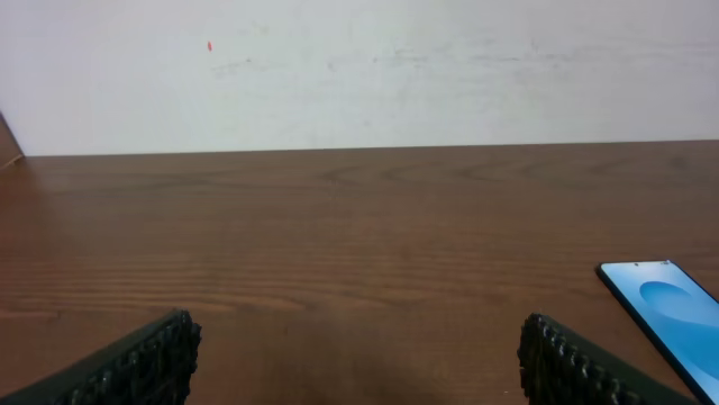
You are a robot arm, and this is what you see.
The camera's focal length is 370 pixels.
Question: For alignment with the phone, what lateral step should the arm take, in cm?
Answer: Right by 25.8 cm

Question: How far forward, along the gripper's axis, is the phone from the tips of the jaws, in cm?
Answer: Approx. 16.6 cm

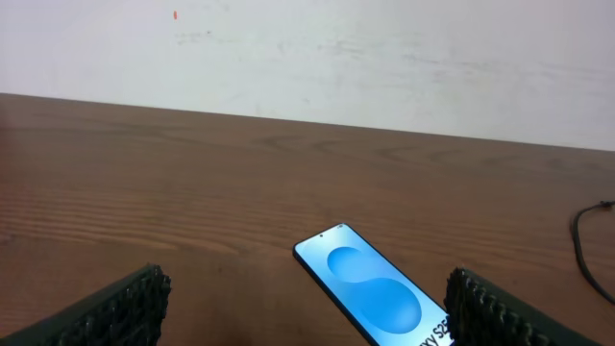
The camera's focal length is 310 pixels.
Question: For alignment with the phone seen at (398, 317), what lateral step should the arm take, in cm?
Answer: Right by 7.5 cm

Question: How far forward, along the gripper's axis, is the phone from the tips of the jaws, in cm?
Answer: Approx. 11.2 cm

